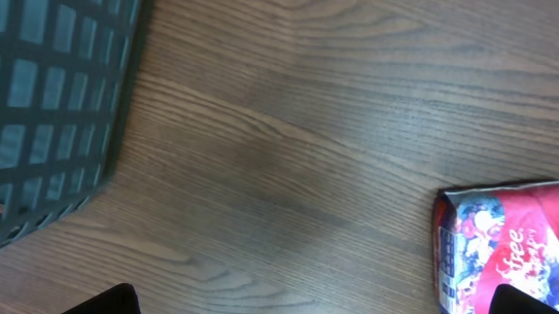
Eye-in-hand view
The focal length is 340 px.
Sideways direction for the basket located at (61, 44) to reach alignment with the gripper, in image terms: right.
Along the image's vertical axis, the packet located at (518, 234) is displaced from the basket located at (61, 44) in this direction: down.
For the packet located at (518, 234) to get to the basket located at (61, 44), it must be dragged across the image to the left.
